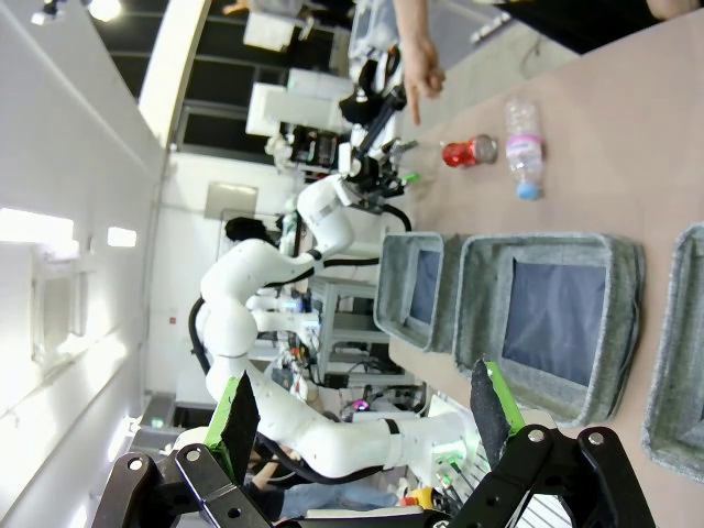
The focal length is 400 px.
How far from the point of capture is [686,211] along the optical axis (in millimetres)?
328

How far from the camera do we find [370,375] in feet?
7.747

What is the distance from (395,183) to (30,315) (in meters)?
2.461

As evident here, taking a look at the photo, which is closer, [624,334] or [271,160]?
[624,334]

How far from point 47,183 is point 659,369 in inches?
121.16

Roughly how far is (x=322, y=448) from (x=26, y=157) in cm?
242.8

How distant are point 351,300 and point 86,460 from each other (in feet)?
9.127

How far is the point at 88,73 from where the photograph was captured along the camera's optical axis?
7.893ft

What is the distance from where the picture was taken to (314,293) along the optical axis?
7.932ft

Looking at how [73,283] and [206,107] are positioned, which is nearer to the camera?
[73,283]

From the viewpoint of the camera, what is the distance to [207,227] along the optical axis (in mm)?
5424

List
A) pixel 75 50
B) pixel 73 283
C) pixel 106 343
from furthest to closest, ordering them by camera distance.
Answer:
pixel 106 343
pixel 73 283
pixel 75 50

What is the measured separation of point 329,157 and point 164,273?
2810 mm

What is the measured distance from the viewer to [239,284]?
86.8cm

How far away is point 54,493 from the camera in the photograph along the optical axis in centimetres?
202.9

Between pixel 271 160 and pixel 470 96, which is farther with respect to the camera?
pixel 271 160

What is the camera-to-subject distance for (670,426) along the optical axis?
0.305 m

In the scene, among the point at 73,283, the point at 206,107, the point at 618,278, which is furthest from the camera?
the point at 206,107

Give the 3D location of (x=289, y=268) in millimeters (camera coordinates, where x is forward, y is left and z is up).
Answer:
(978, 149, 12)

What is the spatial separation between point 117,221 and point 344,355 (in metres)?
2.889

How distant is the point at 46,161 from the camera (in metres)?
2.083

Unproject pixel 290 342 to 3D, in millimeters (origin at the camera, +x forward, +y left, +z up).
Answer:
(2637, 399, -455)

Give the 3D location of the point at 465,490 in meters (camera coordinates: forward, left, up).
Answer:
(0.832, -0.270, -0.509)
